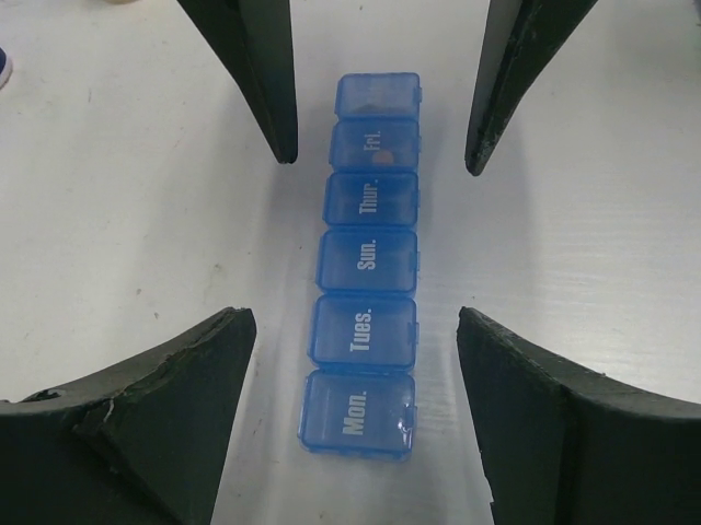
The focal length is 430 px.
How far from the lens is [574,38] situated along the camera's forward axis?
0.752 feet

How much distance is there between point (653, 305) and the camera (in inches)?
6.68

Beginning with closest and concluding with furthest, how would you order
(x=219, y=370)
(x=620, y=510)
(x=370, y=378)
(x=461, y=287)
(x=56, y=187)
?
(x=620, y=510) → (x=219, y=370) → (x=370, y=378) → (x=461, y=287) → (x=56, y=187)

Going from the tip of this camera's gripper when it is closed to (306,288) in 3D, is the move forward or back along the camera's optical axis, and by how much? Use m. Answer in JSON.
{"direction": "forward", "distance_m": 0.043}

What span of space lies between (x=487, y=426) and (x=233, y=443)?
0.342 ft

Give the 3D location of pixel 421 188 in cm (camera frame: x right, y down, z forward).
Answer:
(3.3, -3.7, 20.5)

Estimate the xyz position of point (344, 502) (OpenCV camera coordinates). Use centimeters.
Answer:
(-0.2, 8.7, 15.7)

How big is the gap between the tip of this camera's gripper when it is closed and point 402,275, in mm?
29

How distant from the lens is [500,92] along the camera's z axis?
4.69 inches

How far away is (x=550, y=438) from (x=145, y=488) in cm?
7.5

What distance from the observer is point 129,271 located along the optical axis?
0.684ft

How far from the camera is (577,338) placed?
6.64 inches

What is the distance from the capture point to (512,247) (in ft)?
0.615

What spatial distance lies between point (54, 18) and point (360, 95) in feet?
0.825

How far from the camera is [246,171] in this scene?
0.223 meters

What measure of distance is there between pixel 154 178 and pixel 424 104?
0.149 metres

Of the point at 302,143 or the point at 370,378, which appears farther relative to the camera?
the point at 302,143

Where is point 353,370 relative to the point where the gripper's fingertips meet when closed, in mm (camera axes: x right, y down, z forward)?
(1, 19, 6)

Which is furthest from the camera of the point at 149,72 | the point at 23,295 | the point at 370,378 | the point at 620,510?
the point at 149,72

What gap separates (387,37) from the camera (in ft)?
0.812

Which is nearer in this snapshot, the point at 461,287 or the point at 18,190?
the point at 461,287

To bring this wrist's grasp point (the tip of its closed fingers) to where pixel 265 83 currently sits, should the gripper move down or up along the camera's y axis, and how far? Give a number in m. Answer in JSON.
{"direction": "up", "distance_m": 0.073}

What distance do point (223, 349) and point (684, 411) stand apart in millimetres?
104

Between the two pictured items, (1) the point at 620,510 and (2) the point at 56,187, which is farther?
(2) the point at 56,187

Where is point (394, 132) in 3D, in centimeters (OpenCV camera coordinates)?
(2.0, -6.0, 19.2)

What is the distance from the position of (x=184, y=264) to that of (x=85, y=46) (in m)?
0.190

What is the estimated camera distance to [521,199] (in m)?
0.196
